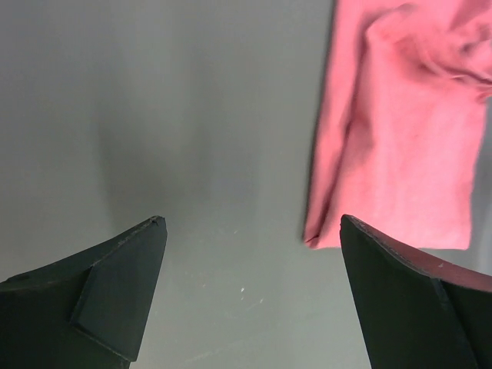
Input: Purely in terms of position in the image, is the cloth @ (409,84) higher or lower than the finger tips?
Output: higher
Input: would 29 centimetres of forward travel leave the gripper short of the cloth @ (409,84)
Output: no
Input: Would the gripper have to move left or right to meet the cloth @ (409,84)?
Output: right
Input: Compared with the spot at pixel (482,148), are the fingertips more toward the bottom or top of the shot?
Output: bottom
